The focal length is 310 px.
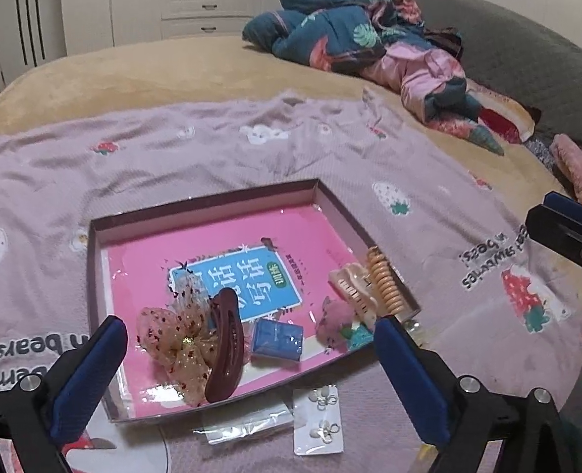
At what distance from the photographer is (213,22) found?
2.023m

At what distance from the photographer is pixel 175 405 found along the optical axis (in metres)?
0.213

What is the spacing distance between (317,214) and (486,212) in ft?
1.117

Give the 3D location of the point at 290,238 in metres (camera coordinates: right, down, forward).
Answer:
(-0.001, 0.003, 0.377)

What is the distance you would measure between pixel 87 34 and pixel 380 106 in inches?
90.63

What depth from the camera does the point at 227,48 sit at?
1.150m

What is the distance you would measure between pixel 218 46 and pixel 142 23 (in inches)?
50.40

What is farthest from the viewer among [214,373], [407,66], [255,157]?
[407,66]

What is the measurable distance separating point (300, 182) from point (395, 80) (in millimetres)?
815

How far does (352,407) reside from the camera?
0.243 metres

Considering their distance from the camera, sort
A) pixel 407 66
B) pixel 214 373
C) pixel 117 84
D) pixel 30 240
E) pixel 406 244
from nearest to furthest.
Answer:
1. pixel 214 373
2. pixel 30 240
3. pixel 406 244
4. pixel 117 84
5. pixel 407 66

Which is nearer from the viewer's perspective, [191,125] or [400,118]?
[191,125]

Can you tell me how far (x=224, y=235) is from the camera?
362 mm

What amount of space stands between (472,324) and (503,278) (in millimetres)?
131

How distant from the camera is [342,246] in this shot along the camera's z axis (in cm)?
38.7

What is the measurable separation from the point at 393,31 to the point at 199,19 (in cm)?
179.9

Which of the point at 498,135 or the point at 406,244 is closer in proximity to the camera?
the point at 406,244

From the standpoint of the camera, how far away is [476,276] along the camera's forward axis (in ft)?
1.252

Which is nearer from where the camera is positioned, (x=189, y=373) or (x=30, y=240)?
(x=189, y=373)

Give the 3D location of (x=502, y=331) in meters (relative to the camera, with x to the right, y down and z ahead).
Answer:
(0.284, 0.121, 0.316)

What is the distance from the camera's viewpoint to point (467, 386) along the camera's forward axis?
68mm

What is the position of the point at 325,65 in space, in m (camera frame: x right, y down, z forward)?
(0.151, -0.650, 1.036)

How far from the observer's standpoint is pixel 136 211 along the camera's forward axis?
316mm
